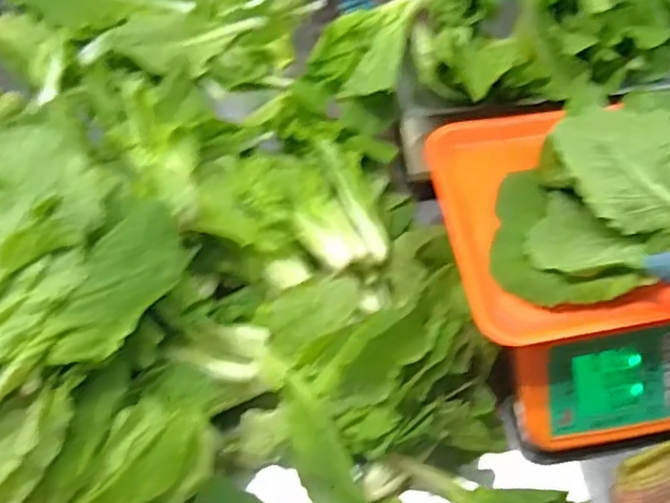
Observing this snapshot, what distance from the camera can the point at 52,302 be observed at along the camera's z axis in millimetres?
456

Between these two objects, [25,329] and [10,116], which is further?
[10,116]

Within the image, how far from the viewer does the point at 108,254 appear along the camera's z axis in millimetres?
477

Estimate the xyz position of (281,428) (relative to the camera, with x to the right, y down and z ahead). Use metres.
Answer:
(-0.037, 0.140, 0.515)

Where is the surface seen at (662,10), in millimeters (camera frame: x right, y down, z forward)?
(326, -241, 584)

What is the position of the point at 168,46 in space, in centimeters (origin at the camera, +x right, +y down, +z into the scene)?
(-19.5, -25.3, 85.2)

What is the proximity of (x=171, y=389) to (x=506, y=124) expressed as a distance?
353 mm

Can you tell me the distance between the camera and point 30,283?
0.45m

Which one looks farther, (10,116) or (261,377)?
(10,116)

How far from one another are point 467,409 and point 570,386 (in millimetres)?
92

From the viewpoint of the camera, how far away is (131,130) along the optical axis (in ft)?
1.99

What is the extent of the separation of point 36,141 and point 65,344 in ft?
0.49

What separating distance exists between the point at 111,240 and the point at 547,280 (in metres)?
0.31

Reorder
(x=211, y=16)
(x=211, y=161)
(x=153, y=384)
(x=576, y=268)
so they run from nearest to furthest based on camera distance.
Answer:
(x=576, y=268) < (x=153, y=384) < (x=211, y=161) < (x=211, y=16)

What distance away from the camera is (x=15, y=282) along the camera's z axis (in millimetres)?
453

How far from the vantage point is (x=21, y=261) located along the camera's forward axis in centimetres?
45.5

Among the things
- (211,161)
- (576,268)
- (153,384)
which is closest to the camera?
(576,268)

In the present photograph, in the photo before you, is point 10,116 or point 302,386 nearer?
point 302,386

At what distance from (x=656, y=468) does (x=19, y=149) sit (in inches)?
20.76

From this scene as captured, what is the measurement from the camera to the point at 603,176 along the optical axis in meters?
0.46

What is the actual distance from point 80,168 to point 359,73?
0.897 feet

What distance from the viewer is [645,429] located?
0.48 metres

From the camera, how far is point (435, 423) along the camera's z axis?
0.47m
